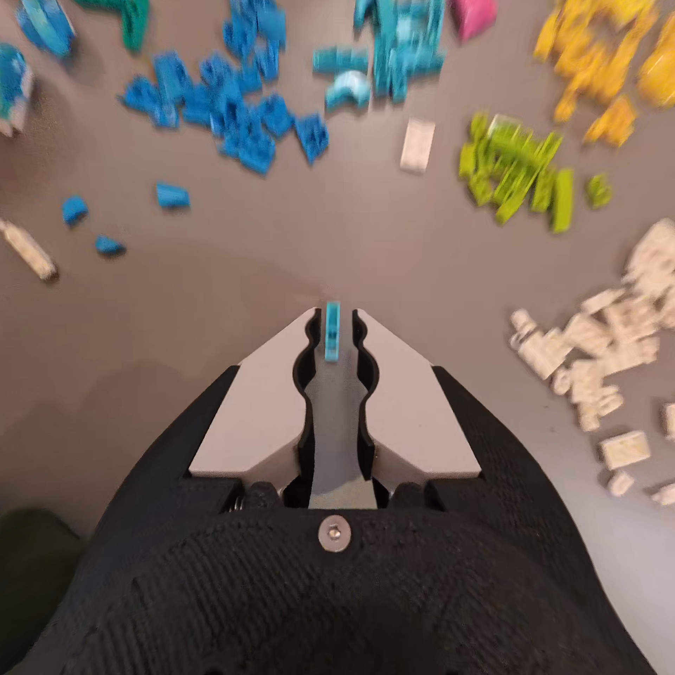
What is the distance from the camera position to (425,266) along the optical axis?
174mm

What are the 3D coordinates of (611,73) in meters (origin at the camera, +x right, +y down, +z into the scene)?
(0.161, -0.155, 0.166)

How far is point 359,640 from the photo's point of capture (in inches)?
1.55

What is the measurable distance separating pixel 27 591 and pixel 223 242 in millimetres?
236

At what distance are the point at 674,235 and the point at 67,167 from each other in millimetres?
368

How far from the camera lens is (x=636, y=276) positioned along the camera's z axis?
0.560ft

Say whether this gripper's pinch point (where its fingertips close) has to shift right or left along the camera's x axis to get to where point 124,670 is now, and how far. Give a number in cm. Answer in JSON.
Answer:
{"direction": "left", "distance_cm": 2.7}

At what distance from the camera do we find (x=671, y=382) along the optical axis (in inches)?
6.91

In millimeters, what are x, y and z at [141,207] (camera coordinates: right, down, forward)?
(-119, -79, 172)

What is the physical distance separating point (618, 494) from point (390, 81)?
11.09 inches

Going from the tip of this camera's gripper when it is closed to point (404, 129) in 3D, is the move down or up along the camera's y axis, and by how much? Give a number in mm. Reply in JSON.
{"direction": "up", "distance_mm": 114}

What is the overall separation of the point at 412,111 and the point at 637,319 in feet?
0.598

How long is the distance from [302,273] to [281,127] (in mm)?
86

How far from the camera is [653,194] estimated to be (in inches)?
6.86

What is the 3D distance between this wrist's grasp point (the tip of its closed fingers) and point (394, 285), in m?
0.045

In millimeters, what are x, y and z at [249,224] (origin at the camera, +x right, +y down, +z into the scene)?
(-54, -69, 173)

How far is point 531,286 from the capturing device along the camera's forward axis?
6.88 inches

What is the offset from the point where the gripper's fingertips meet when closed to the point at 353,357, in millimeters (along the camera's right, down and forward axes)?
(10, 26, 21)

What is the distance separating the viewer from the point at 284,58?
171 millimetres

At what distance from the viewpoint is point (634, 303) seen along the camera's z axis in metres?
0.164

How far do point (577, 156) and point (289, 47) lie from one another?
0.616 feet

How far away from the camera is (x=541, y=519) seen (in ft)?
0.182
